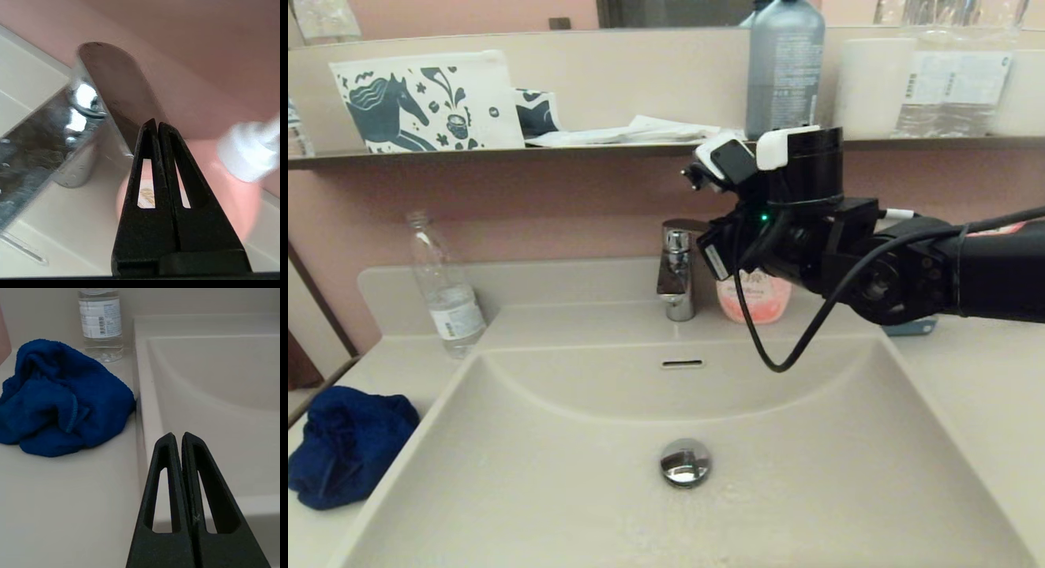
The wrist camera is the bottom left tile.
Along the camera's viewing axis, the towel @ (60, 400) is 262 mm out.
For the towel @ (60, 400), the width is 137 mm.
